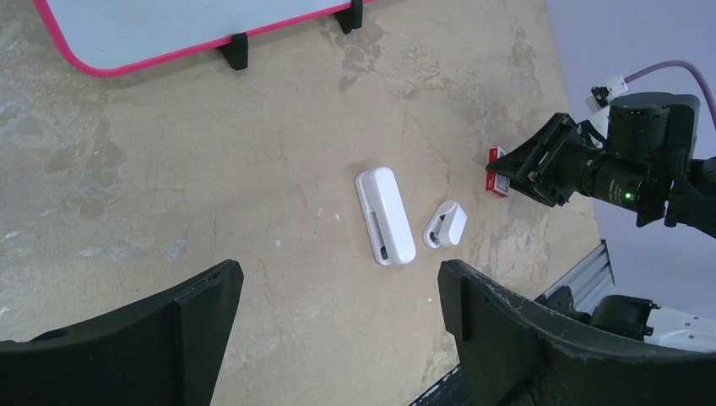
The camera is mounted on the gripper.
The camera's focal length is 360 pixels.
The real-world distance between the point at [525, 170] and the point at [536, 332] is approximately 17 in.
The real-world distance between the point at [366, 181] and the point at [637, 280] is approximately 27 in.
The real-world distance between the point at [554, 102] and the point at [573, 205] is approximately 8 in.
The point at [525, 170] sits 19 in from the camera.
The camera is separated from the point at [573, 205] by 28 in.
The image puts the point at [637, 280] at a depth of 29 in.
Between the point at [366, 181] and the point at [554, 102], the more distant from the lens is the point at [554, 102].
